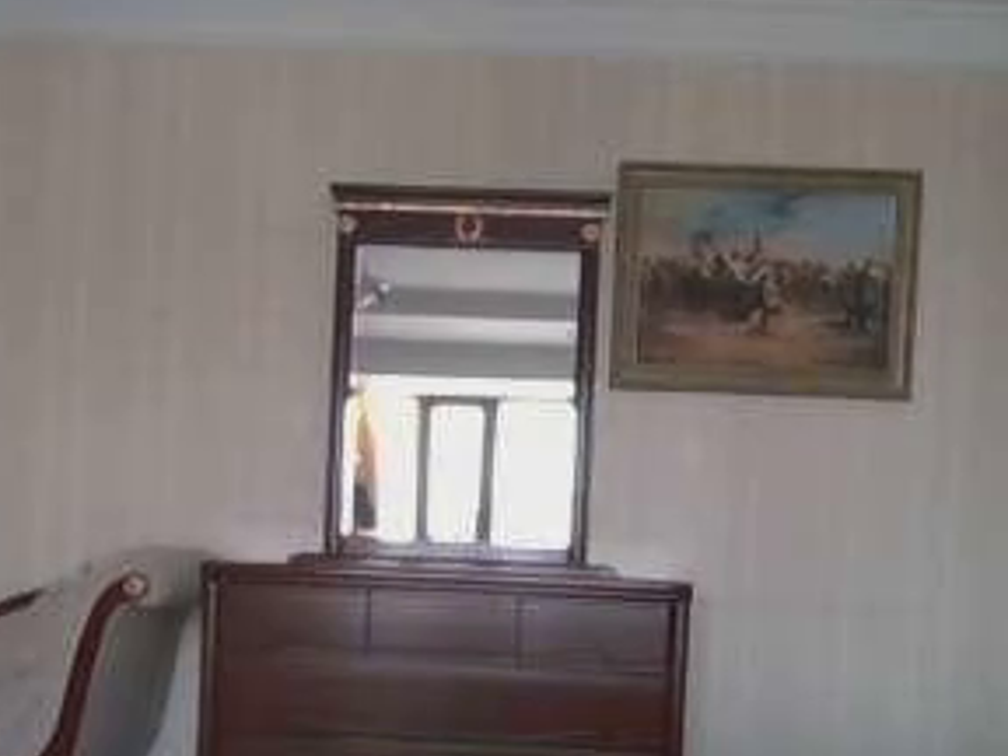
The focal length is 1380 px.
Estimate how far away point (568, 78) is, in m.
3.719
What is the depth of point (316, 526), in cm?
376.5
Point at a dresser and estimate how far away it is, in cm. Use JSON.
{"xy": [351, 666], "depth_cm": 328.7}
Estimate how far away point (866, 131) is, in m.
3.693
